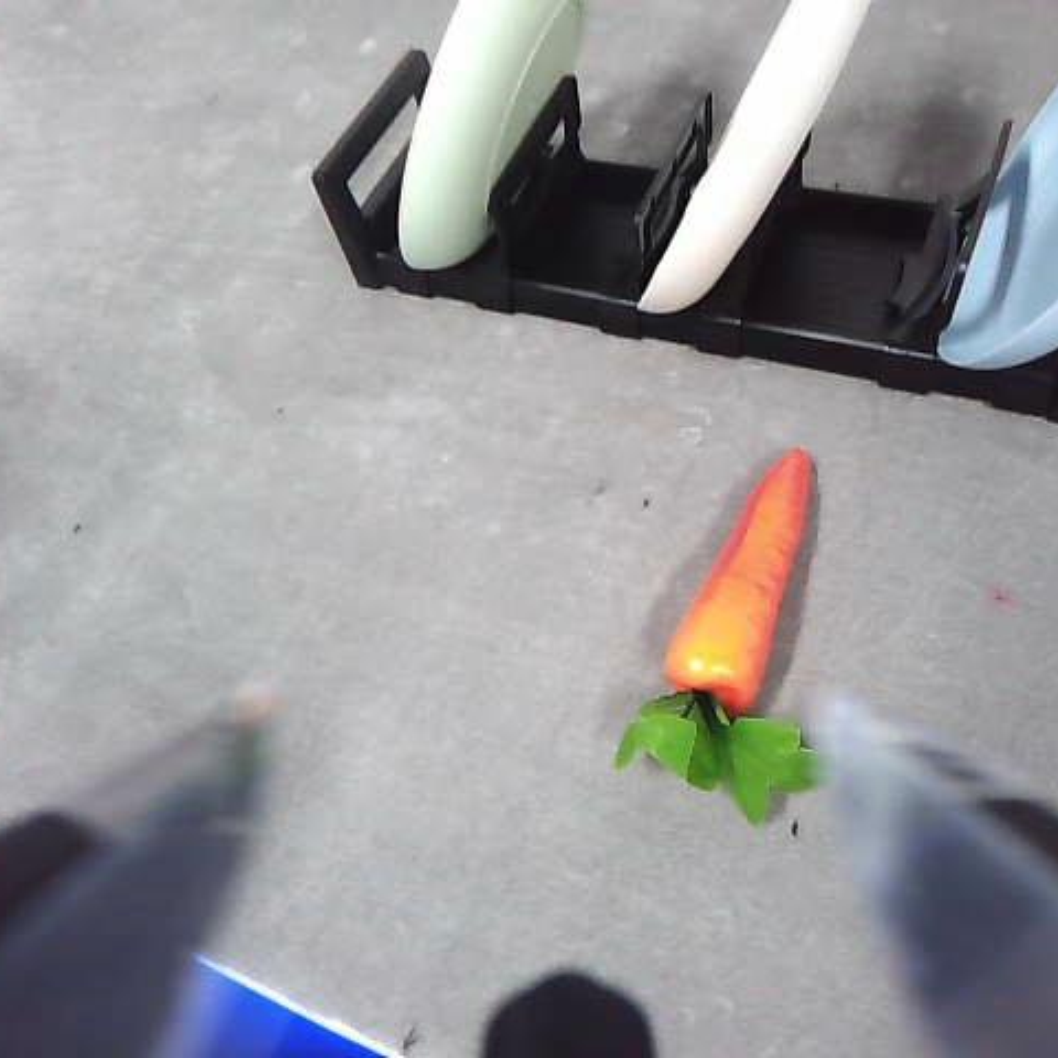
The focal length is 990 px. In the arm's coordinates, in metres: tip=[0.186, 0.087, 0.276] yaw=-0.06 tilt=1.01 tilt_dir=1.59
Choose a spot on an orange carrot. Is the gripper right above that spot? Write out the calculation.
Orange carrot: pixel (743, 587)
Going straight down, the gripper lands at: (645, 1048)
Error right in the image ≈ 0.050 m
Error up in the image ≈ 0.160 m
Image right, in the arm's axes = (cos(yaw), sin(yaw)) = (cos(-0.06), sin(-0.06)) = (0.998, -0.060)
Image up, in the arm's axes = (-sin(yaw), cos(yaw)) = (0.060, 0.998)
Move = error right × image right + error up × image up = 0.050 × (0.998, -0.060) + 0.160 × (0.060, 0.998) = (0.059, 0.157) m
Target = tip + move = (0.186, 0.087) + (0.059, 0.157) = (0.245, 0.244) m
Length of the move = √(0.059² + 0.157²) = 0.168 m
Lined up (within 0.02 m)? 0.168 ≥ 0.02, so no
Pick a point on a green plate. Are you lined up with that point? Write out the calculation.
Green plate: pixel (486, 122)
Going straight down, the gripper lands at: (645, 1048)
Error right in the image ≈ -0.046 m
Error up in the image ≈ 0.344 m
Image right, in the arm's axes = (cos(yaw), sin(yaw)) = (cos(-0.06), sin(-0.06)) = (0.998, -0.060)
Image up, in the arm's axes = (-sin(yaw), cos(yaw)) = (0.060, 0.998)
Move = error right × image right + error up × image up = -0.046 × (0.998, -0.060) + 0.344 × (0.060, 0.998) = (-0.025, 0.346) m
Target = tip + move = (0.186, 0.087) + (-0.025, 0.346) = (0.161, 0.433) m
Length of the move = √((-0.025)² + 0.346²) = 0.347 m
Lined up (within 0.02 m)? 0.347 ≥ 0.02, so no
